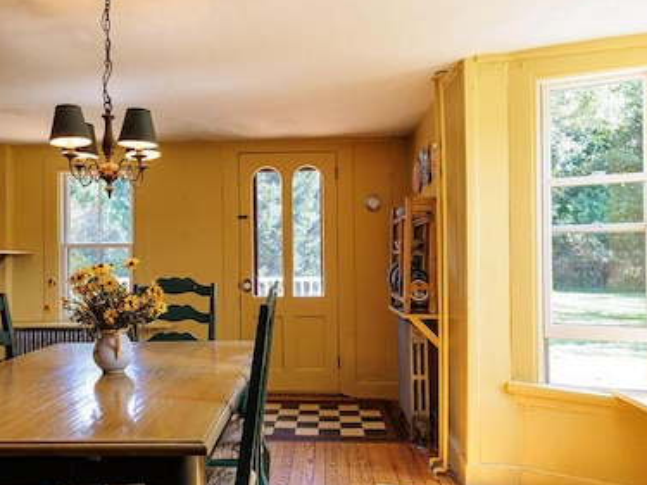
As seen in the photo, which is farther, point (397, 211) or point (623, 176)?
point (397, 211)

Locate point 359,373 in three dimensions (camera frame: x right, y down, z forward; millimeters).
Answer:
(307, 1152, 4996)

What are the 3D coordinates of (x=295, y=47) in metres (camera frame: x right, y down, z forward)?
(-0.14, -0.96, 2.86)

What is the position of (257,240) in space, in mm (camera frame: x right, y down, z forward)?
(-594, -12, 5075)

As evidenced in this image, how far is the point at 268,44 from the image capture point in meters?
2.80

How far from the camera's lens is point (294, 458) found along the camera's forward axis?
3414mm

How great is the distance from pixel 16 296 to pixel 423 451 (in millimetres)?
3817

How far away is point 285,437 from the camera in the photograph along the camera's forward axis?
3.82m

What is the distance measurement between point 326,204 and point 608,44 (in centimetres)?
265

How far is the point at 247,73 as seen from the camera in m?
3.24

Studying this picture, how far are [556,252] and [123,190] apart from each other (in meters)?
3.69

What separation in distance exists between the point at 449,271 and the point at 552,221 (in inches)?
25.7

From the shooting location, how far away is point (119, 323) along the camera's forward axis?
2015 mm

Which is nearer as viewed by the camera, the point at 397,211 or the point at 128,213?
the point at 397,211

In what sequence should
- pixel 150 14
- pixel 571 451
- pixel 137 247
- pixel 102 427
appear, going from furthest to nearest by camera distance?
pixel 137 247 > pixel 571 451 > pixel 150 14 > pixel 102 427

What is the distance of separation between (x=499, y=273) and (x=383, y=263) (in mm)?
2065

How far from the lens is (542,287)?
2.95 metres

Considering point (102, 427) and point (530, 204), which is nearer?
point (102, 427)

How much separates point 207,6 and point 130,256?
125 inches

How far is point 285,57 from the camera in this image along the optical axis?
3.01 meters

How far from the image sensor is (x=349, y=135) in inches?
195

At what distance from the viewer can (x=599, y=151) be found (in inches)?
114

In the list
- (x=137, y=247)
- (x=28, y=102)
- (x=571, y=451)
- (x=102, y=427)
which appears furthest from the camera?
(x=137, y=247)
